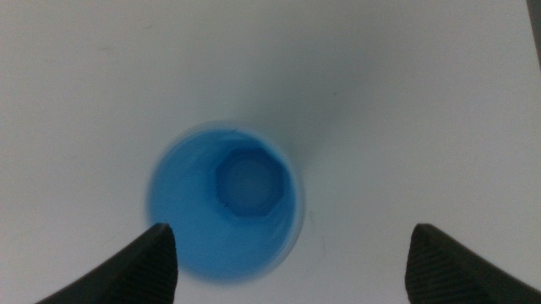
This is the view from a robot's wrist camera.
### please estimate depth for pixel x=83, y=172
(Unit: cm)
25.3 centimeters.

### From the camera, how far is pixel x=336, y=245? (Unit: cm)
23.6 centimeters.

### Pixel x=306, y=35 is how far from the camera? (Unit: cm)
23.5 centimeters.

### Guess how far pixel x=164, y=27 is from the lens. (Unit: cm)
24.4 centimeters.

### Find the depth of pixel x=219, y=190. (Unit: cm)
24.2 centimeters.

